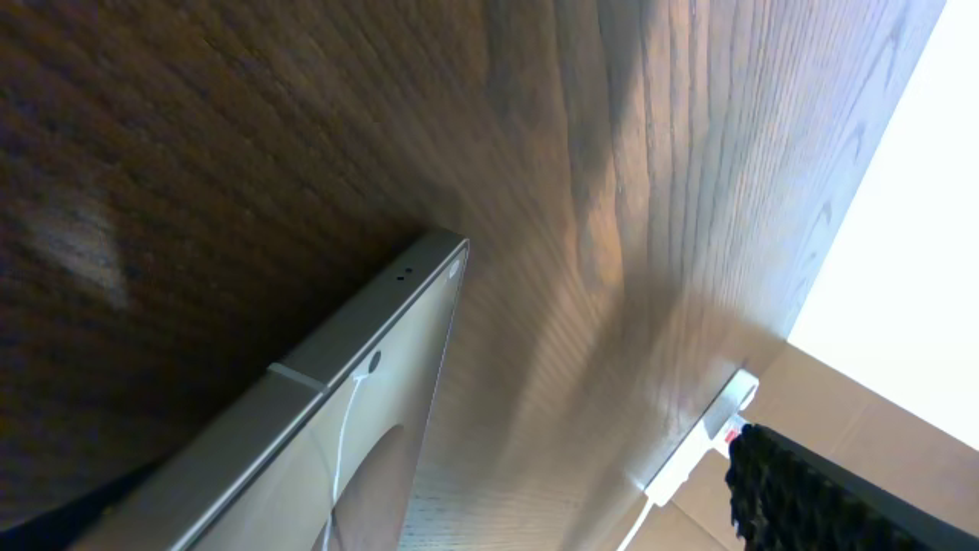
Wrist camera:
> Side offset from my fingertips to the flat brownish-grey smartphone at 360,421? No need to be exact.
left: 0.02 m
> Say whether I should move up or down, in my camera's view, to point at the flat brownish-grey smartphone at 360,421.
up
